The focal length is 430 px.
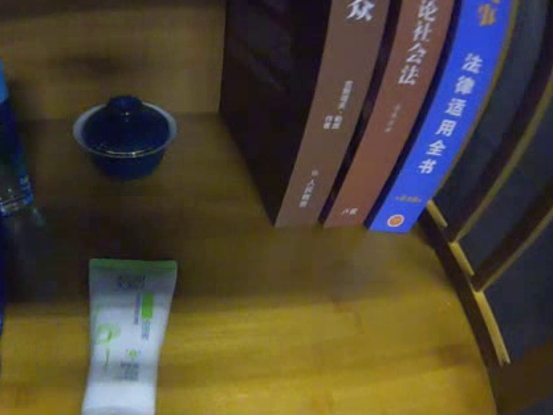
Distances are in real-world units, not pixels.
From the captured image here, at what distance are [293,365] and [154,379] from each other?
0.085 metres

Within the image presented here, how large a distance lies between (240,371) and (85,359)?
9.1cm

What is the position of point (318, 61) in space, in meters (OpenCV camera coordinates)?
(0.030, -0.091, 0.230)

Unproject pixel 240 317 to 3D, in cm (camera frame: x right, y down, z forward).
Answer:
(-2.0, 7.7, 26.1)

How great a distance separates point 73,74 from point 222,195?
0.598ft

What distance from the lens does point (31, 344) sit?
0.687ft

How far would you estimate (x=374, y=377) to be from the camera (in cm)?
25.4

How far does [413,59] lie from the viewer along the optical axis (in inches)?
9.12

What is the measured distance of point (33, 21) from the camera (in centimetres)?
29.2

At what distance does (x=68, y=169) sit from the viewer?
0.326 meters

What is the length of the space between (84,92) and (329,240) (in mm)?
260

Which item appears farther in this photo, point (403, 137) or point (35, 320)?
point (403, 137)

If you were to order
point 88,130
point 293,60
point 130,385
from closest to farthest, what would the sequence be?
1. point 130,385
2. point 293,60
3. point 88,130

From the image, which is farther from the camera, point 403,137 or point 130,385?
point 403,137

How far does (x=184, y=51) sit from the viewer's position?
0.362 meters

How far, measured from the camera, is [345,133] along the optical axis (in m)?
0.271

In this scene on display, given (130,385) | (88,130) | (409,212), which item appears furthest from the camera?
(409,212)

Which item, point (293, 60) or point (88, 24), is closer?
point (293, 60)

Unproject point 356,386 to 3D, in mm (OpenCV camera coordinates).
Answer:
(58, 118, 246)

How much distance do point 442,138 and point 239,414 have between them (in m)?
0.233

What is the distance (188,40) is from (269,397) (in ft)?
1.057

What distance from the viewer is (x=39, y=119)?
367mm

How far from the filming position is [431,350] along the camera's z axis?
0.279m
